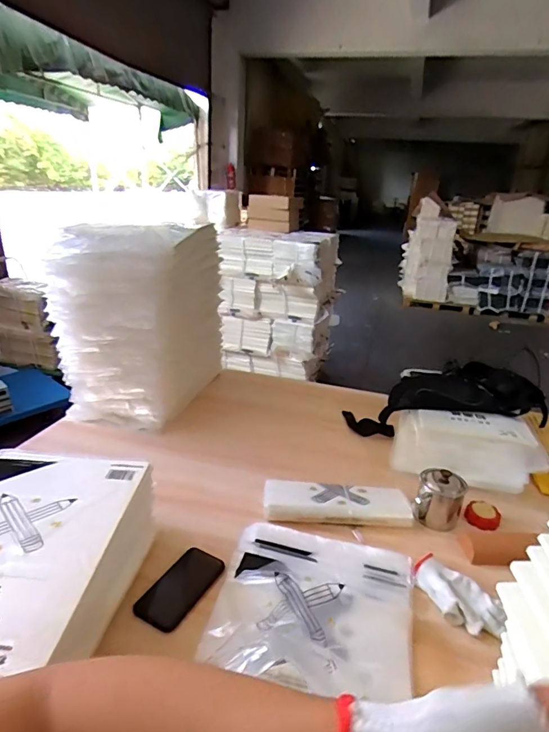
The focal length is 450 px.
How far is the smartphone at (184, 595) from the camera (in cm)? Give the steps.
Opposite edges: (214, 556), (147, 623)
True size across the line of sight: about 15.6 cm
Size in pixels = sqrt((214 - 147)^2 + (623 - 556)^2) = 95 px
Distance = focal length * true size / size in pixels = 450 * 15.6 / 95 = 73.9 cm
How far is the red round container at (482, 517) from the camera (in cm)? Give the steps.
Opposite edges: (463, 515), (501, 515)
True size across the line of sight: about 7.7 cm
Size in pixels = 501 - 463 = 38 px
Distance = focal length * true size / size in pixels = 450 * 7.7 / 38 = 91.2 cm
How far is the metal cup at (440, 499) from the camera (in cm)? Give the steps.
Opposite edges: (447, 469), (429, 529)
True size across the line of sight: about 12.4 cm
Size in pixels = sqrt((447 - 429)^2 + (529 - 469)^2) = 63 px
Distance = focal length * true size / size in pixels = 450 * 12.4 / 63 = 88.6 cm
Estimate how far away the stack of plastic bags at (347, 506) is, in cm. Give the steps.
Opposite edges: (262, 499), (411, 507)
True size across the line of sight: about 30.6 cm
Size in pixels = sqrt((411 - 262)^2 + (507 - 499)^2) = 149 px
Distance = focal length * true size / size in pixels = 450 * 30.6 / 149 = 92.4 cm
